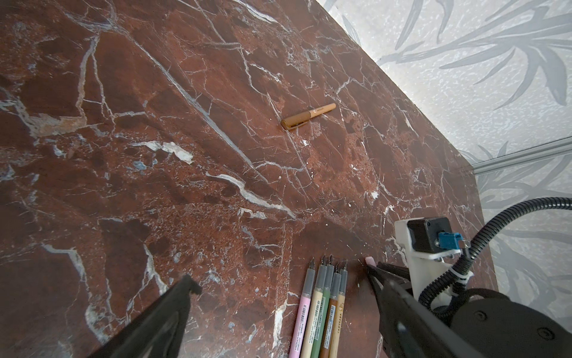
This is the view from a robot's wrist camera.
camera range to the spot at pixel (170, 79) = 23.4 centimeters
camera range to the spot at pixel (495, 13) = 44.5 centimeters
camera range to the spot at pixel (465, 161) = 73.0 centimeters
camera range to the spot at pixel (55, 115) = 17.3 centimeters
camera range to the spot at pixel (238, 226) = 23.0 centimeters
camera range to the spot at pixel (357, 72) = 48.0 centimeters
